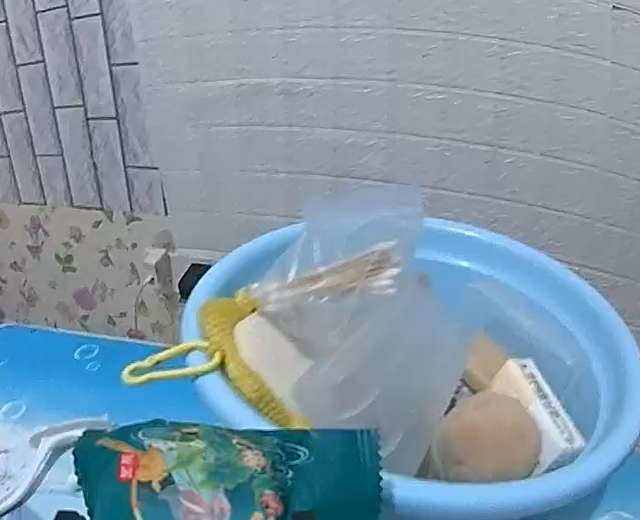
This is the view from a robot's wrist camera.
Ranking the white hook at (47, 450) and the basin at (611, 409) by depth, the farther comes out as the white hook.
Measured from the camera, the spot at (341, 144) sits behind the green snack packet at (226, 516) by 68.0 cm.
From the camera's viewpoint, the farther of the spot at (103, 303) and the spot at (562, 9) is the spot at (103, 303).
Comparing how far the spot at (29, 230) and the spot at (132, 436) are from the camera, the nearer is the spot at (132, 436).
